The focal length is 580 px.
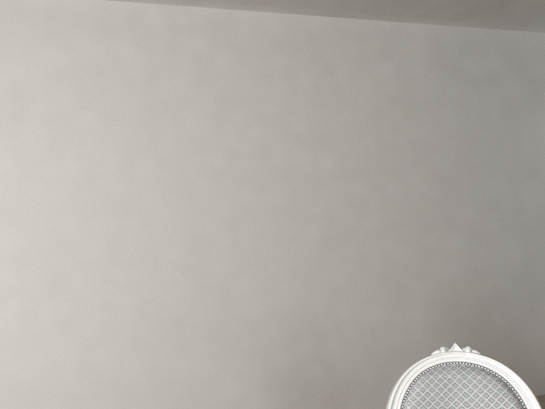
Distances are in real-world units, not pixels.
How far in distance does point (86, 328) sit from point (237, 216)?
95cm

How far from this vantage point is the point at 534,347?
146 inches

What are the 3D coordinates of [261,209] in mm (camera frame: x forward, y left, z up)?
(3147, 61, -27)

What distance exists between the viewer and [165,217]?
2964mm

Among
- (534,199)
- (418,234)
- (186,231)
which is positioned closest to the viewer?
(186,231)

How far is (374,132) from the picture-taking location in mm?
3426

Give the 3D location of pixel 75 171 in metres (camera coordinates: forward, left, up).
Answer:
(2.83, 0.97, 0.16)

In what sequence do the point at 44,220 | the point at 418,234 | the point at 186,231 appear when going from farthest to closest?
1. the point at 418,234
2. the point at 186,231
3. the point at 44,220

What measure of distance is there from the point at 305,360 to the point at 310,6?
1951mm

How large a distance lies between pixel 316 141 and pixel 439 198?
88cm

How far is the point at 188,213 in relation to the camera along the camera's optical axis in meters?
3.01

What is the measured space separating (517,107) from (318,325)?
1974 mm

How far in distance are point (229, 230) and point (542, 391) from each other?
2321 millimetres

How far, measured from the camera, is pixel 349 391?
324cm

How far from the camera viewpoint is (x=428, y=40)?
3609 mm

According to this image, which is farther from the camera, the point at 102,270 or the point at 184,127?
the point at 184,127

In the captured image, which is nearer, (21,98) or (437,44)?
(21,98)

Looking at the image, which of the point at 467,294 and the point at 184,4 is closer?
the point at 184,4

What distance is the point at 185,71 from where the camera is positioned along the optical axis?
10.0ft

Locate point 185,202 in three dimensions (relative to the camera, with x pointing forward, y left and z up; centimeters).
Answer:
(301, 46, 1)

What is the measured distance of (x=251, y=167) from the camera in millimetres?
3145

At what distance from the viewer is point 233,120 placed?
313 centimetres

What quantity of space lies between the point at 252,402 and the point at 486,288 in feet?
5.36
